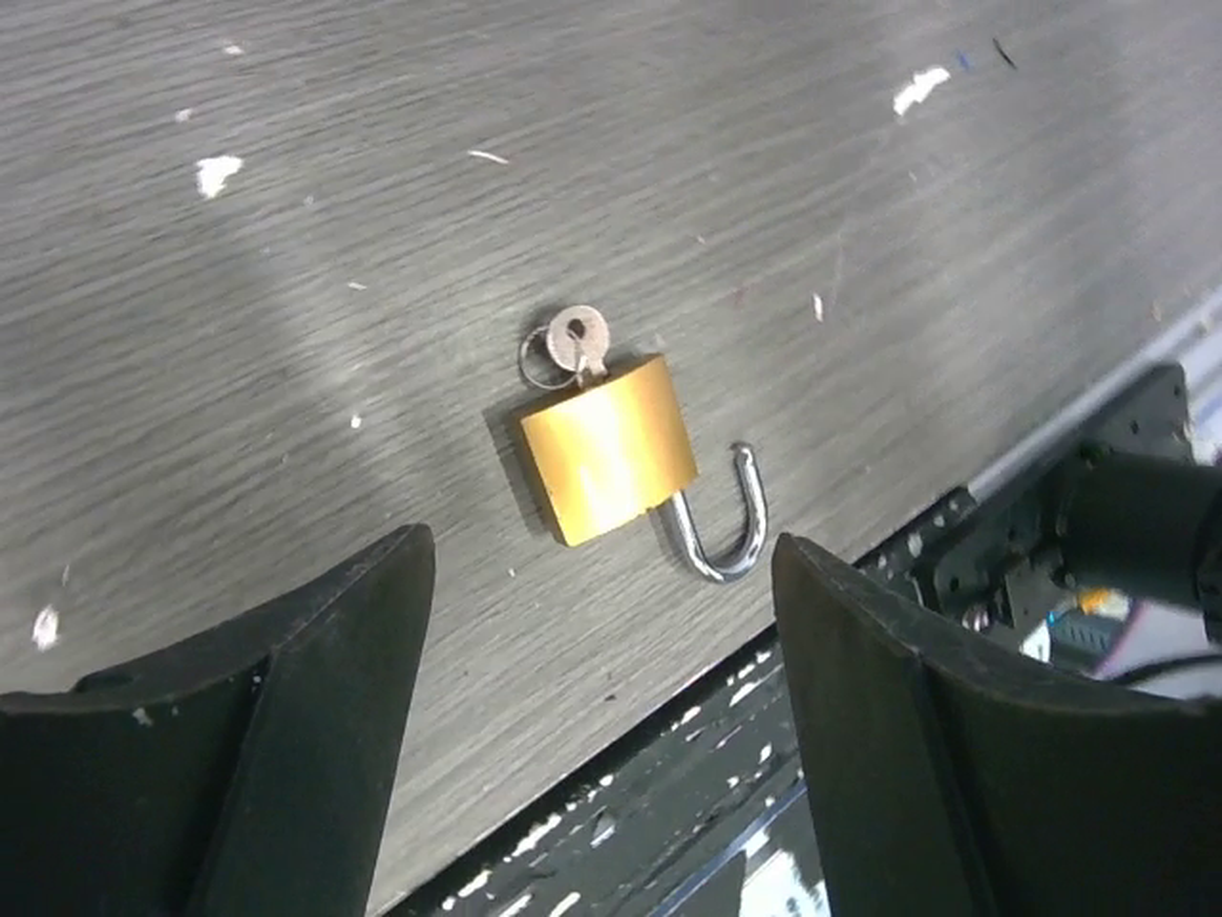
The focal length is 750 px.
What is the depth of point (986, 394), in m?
0.313
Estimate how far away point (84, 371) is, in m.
0.159
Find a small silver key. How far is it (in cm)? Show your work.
Position in the image: (579, 335)
Edges: (576, 306), (576, 383)
Apparent size = 383 - 306 = 77 px
Physical size ≈ 2.1 cm
Depth = focal length · physical size / apparent size = 750 · 2.1 / 77 = 20.5 cm
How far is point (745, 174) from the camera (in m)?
0.237
